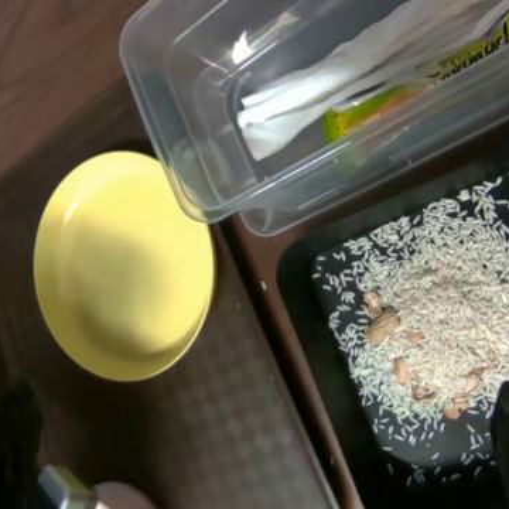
Input: Is the claw currently positioned right of the dark brown tray located at x=190, y=433?
1) Yes
2) No
Output: 1
Input: As pictured, are the gripper fingers to the right or the left of the yellow plate located at x=125, y=253?
1) left
2) right
Output: 2
Input: If the goal is to widen the gap to the dark brown tray located at x=190, y=433, should the gripper travel up or down in the image?
1) up
2) down
Output: 1
Input: If someone slid the dark brown tray located at x=190, y=433 over to the yellow plate located at x=125, y=253, would it travel up or down in the frame?
1) down
2) up
Output: 2
